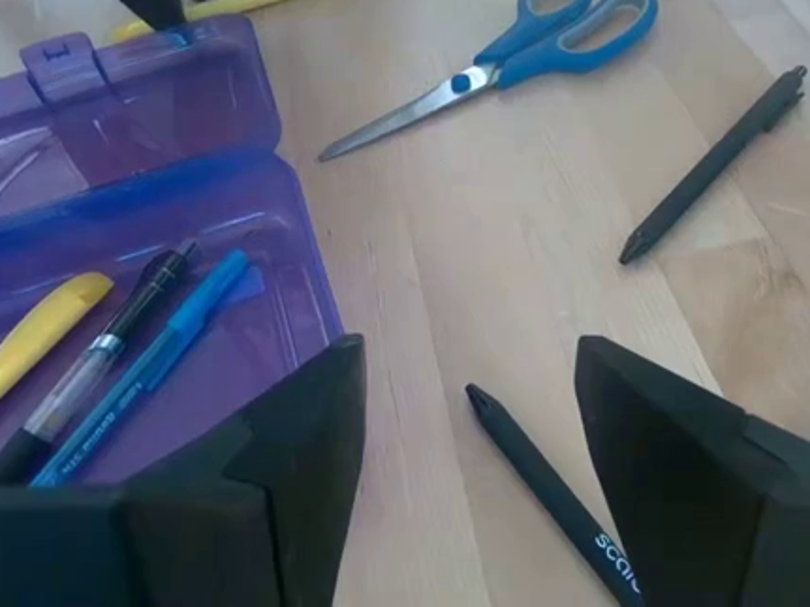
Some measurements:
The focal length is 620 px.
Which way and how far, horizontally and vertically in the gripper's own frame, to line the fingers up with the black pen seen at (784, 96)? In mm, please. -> The in-plane displacement from the gripper axis to the black pen seen at (784, 96) amounts to 154 millimeters right and 32 millimeters up.
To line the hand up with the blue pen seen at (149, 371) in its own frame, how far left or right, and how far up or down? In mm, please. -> To center the blue pen seen at (149, 371) on the tool axis, the gripper moves 111 millimeters left and 58 millimeters down.
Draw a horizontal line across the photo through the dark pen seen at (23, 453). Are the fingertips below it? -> No.
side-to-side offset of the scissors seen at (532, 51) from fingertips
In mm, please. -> It's 45 millimeters right.
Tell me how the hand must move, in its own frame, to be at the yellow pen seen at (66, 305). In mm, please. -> The gripper should go 149 millimeters left, 41 millimeters down and 123 millimeters forward.
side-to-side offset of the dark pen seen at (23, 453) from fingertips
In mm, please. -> It's 148 millimeters left.
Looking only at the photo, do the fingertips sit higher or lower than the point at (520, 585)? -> The fingertips are higher in the photo.
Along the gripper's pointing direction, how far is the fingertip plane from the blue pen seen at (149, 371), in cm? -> 10.3 centimeters from the fingertips.
